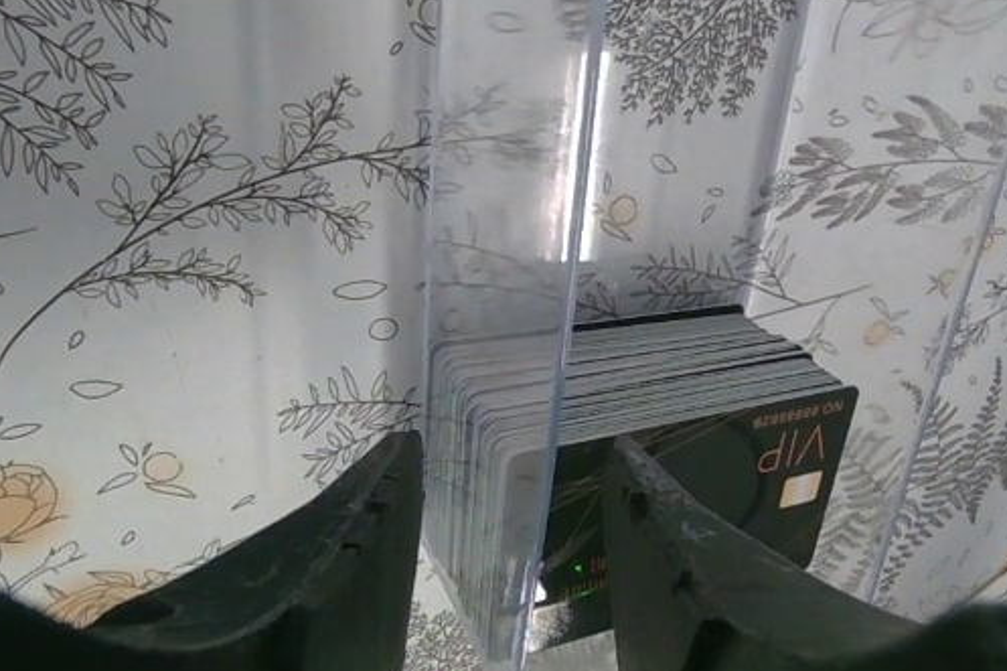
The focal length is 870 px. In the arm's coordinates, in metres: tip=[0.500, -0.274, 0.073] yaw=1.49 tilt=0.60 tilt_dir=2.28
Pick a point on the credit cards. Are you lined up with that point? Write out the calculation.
Credit cards: pixel (712, 430)
Going straight down, the gripper lands at: (402, 322)
Error right in the picture ~ 0.049 m
Error up in the picture ~ -0.014 m
Picture right, in the arm's axes = (cos(yaw), sin(yaw)) = (cos(1.49), sin(1.49)) = (0.081, 0.997)
Picture up, in the arm's axes = (-sin(yaw), cos(yaw)) = (-0.997, 0.081)
Move = error right * picture right + error up * picture up = 0.049 * (0.081, 0.997) + (-0.014) * (-0.997, 0.081) = (0.018, 0.048) m
New position = tip + move = (0.500, -0.274) + (0.018, 0.048) = (0.518, -0.226) m
Length of the move = sqrt(0.018**2 + 0.048**2) = 0.051 m
Lined up (within 0.02 m)? 0.051 >= 0.02, so no
